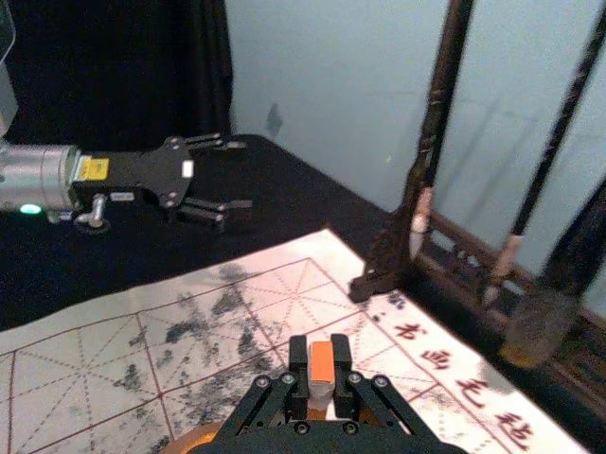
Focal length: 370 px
How much distance separates the camera from point [72, 427]?
1. 10.9 cm 2. 40.9 cm 3. 26.3 cm 4. 17.0 cm
3. 26.3 cm
How much distance separates the camera from point [20, 274]?
1. 39.8 cm 2. 15.9 cm 3. 63.1 cm 4. 25.2 cm
1. 39.8 cm
How much distance separates the camera from point [574, 213]?
1. 71.8 cm 2. 33.3 cm
2. 33.3 cm
How much distance separates the camera from point [106, 428]?
1. 45.2 cm 2. 26.4 cm
2. 26.4 cm
How much distance separates the camera from point [474, 38]?
1. 97.9 cm 2. 60.5 cm 3. 158.6 cm 4. 37.3 cm
4. 37.3 cm
How much distance separates the camera from point [15, 77]?
1. 71.8 cm 2. 115.1 cm
1. 71.8 cm
Distance of point [106, 428] relative to point [20, 274]?
1. 10.6 cm 2. 4.8 cm 3. 2.2 cm 4. 23.1 cm
4. 23.1 cm
